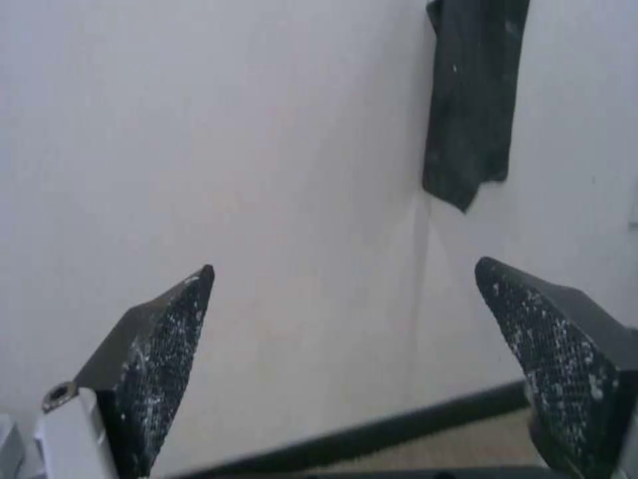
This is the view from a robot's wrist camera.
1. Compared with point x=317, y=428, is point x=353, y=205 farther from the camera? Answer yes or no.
no
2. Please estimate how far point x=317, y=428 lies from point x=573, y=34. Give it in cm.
71.0 cm
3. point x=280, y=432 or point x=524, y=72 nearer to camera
point x=524, y=72
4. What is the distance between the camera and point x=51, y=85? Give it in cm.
39.8 cm
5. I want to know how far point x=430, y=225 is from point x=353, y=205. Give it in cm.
15.5 cm
